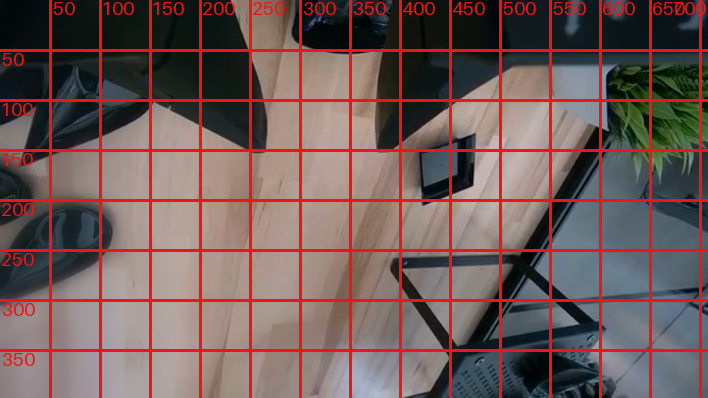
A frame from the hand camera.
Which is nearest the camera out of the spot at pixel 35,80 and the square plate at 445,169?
spot at pixel 35,80
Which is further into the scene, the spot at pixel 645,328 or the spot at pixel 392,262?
spot at pixel 645,328
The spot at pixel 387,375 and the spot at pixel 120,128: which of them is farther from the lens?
spot at pixel 387,375
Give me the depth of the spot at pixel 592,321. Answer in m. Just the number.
0.410
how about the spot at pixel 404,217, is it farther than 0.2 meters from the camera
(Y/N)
Y
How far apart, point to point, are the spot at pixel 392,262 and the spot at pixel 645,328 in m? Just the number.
4.601
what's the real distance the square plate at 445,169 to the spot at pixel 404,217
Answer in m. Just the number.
0.066
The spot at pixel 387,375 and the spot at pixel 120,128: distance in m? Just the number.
0.488
